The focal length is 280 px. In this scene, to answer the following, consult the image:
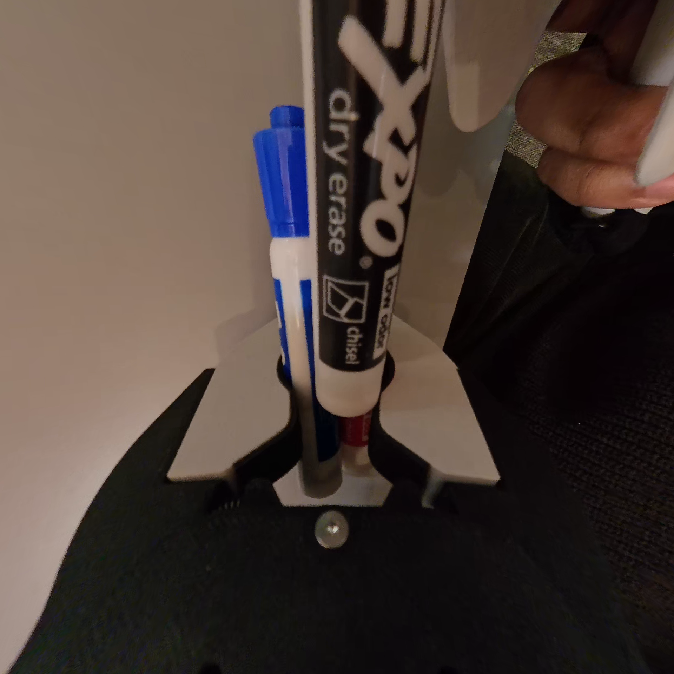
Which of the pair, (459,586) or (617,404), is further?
(617,404)

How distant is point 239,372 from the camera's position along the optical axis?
0.092m

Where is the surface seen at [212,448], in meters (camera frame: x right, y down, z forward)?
(-0.030, 0.027, 0.068)

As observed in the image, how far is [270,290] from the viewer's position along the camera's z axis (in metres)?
0.144

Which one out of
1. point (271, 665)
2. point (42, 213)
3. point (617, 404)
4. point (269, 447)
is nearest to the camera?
point (271, 665)

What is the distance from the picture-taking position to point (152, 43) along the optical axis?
117 millimetres

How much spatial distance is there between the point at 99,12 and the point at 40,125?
0.050 meters

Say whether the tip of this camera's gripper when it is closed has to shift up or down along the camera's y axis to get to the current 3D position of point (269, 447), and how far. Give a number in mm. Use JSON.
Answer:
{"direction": "down", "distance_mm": 36}

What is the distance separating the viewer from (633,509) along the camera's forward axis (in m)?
0.163

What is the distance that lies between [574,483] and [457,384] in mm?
169

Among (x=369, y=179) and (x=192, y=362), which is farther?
(x=192, y=362)

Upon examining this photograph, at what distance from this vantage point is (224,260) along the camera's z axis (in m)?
0.137

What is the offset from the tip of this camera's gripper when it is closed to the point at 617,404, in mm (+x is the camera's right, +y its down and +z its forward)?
(182, 52, 37)

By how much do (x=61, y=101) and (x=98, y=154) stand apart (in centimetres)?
2.1

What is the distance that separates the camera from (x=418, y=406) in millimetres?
80

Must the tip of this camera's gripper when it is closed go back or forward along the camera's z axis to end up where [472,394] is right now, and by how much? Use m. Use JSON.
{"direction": "back", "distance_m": 0.061}

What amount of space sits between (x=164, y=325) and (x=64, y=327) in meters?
0.041

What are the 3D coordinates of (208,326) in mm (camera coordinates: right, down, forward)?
(-64, -5, 141)

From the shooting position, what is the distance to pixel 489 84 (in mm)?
76

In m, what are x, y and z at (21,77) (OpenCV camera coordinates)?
(-0.123, -0.101, 0.110)

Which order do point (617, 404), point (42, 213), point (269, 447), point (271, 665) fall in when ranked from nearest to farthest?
1. point (271, 665)
2. point (269, 447)
3. point (42, 213)
4. point (617, 404)

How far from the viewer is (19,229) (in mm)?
118

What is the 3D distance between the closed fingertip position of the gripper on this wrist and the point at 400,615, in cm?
11.5

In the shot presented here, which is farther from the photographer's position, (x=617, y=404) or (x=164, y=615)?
(x=617, y=404)

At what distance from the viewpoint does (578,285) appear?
230 mm

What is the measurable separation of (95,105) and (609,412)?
31.8 centimetres

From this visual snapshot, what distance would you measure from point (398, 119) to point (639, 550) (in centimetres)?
25.2
